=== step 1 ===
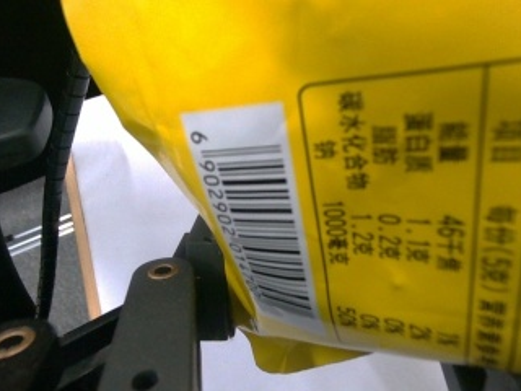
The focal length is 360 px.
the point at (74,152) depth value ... 283 mm.
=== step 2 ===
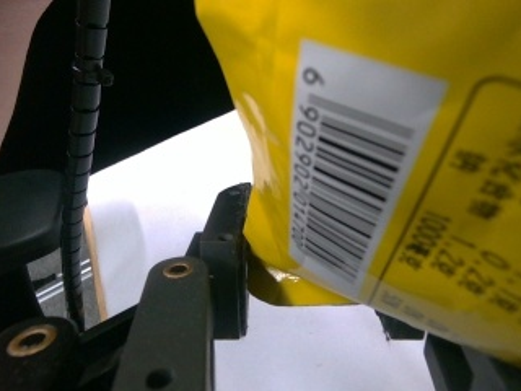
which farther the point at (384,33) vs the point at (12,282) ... The point at (12,282).
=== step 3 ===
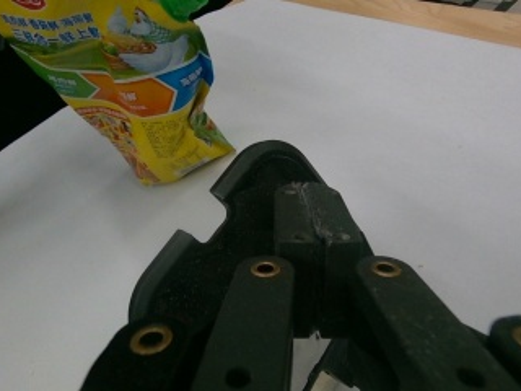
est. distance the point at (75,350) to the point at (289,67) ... 337 mm.
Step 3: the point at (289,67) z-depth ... 399 mm.
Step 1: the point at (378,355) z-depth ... 157 mm.
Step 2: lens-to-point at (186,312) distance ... 62 mm.
